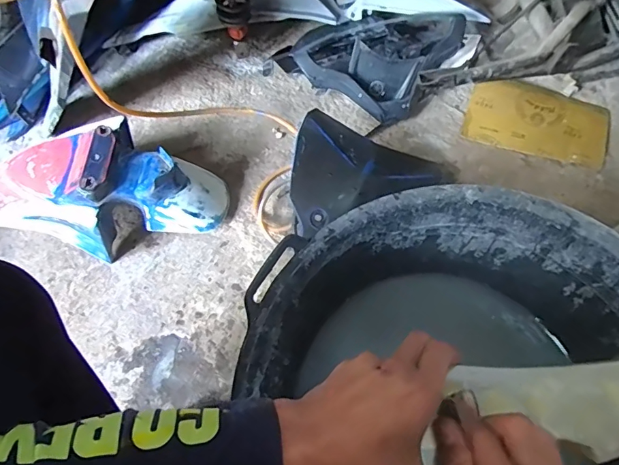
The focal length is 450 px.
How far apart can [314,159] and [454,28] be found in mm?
361

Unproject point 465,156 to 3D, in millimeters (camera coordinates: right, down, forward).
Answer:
(265, -130, 792)

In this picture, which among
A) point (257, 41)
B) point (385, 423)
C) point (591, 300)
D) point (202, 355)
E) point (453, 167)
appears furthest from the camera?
point (257, 41)

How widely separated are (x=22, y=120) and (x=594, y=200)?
1003 mm

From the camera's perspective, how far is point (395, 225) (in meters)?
0.566

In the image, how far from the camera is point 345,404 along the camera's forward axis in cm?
29.2

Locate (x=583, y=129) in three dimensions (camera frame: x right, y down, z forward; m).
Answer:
(0.460, -0.174, 0.794)

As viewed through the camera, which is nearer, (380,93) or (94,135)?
(94,135)

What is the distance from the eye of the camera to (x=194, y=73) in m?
0.905

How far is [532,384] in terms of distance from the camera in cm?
35.3

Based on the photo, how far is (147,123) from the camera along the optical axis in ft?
2.775

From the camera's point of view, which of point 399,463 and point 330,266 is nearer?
point 399,463

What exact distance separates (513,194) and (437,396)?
1.015 ft

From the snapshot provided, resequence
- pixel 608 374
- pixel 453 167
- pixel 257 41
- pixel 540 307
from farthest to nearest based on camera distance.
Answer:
1. pixel 257 41
2. pixel 453 167
3. pixel 540 307
4. pixel 608 374

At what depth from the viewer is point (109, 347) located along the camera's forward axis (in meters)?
0.675

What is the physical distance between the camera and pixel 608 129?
79.7cm

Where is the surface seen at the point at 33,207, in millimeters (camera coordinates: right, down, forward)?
(-416, -38, 665)

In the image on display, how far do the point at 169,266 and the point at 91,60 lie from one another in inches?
19.39

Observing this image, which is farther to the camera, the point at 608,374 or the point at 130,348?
the point at 130,348

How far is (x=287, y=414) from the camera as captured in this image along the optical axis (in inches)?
11.28

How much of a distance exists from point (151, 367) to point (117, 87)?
568 millimetres

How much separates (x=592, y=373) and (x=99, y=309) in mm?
647

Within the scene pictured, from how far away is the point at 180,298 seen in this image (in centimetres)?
70.9
